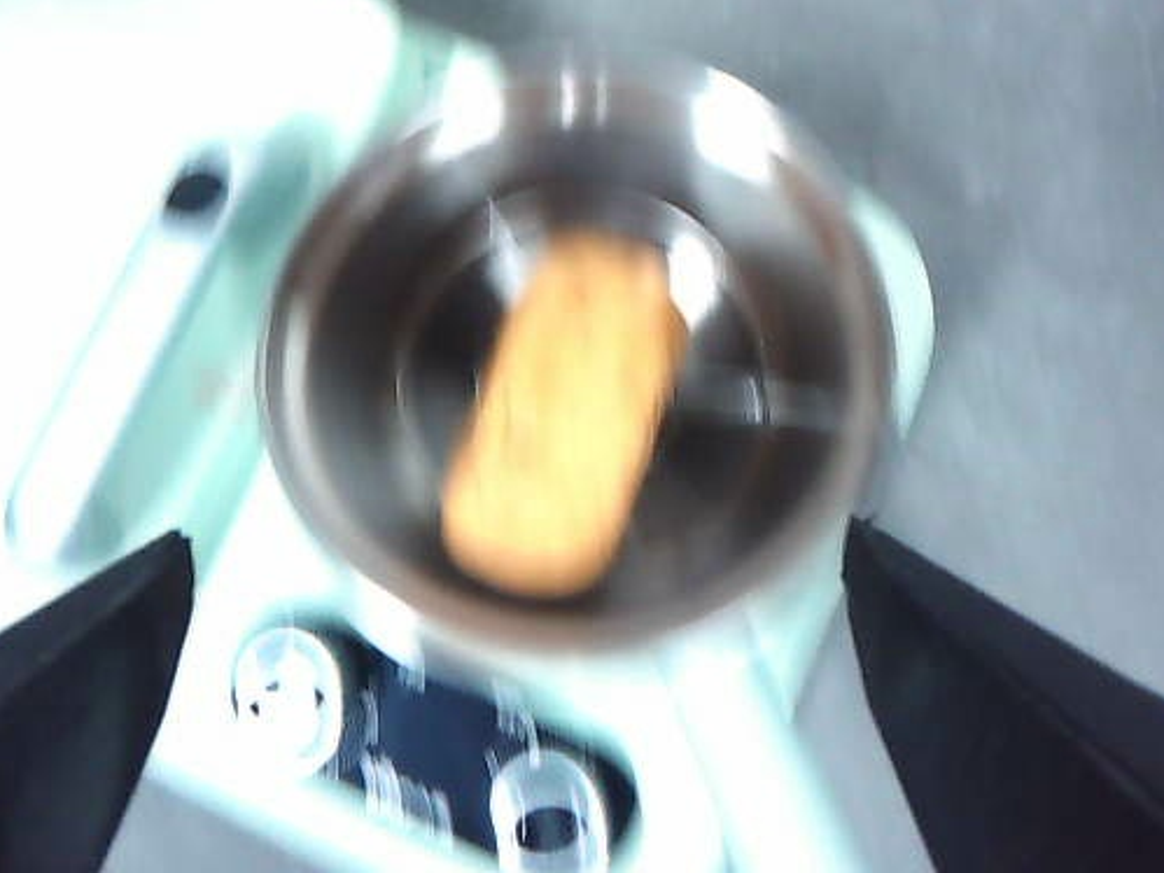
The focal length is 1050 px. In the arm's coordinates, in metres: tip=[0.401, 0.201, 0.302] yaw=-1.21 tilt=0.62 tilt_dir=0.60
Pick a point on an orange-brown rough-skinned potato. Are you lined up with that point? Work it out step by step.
Orange-brown rough-skinned potato: pixel (561, 418)
Spot straight below the gripper: (607, 561)
Error right in the picture ≈ -0.010 m
Error up in the picture ≈ 0.033 m
Picture right, in the arm's axes = (cos(yaw), sin(yaw)) = (cos(-1.21), sin(-1.21)) = (0.353, -0.936)
Picture up, in the arm's axes = (-sin(yaw), cos(yaw)) = (0.936, 0.353)
Move = error right · picture right + error up · picture up = -0.010 · (0.353, -0.936) + 0.033 · (0.936, 0.353) = (0.027, 0.021) m
New position = tip + move = (0.401, 0.201) + (0.027, 0.021) = (0.428, 0.222) m
Distance to move = √(0.027² + 0.021²) = 0.034 m
Lined up (within 0.02 m)? 0.034 ≥ 0.02, so no
